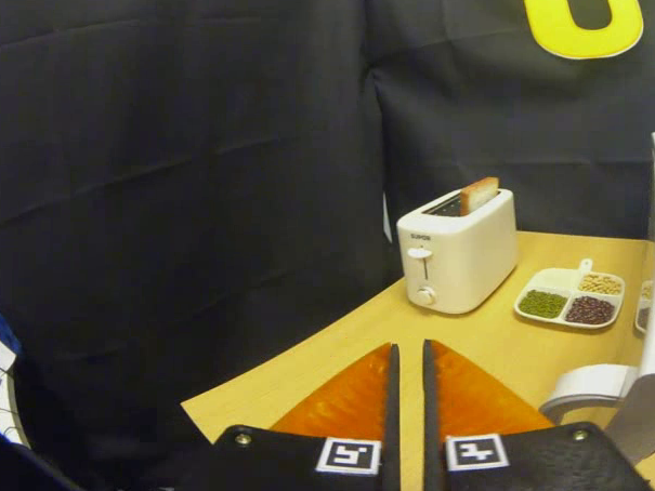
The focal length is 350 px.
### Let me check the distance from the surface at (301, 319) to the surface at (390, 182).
19.5 in

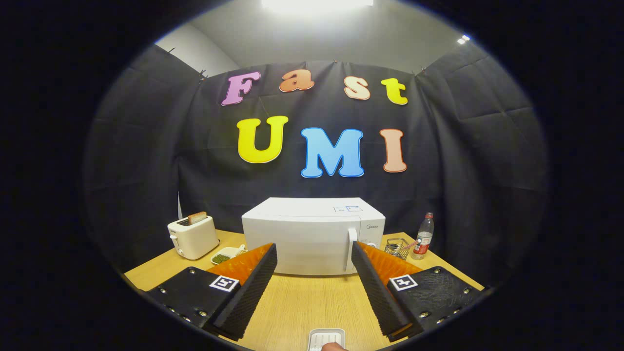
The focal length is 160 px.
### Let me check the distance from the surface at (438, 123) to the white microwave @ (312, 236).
39.2 in

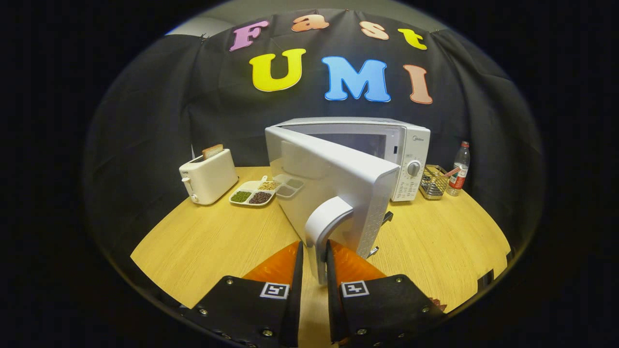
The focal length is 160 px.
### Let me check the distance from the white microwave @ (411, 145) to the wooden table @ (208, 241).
22.0 in

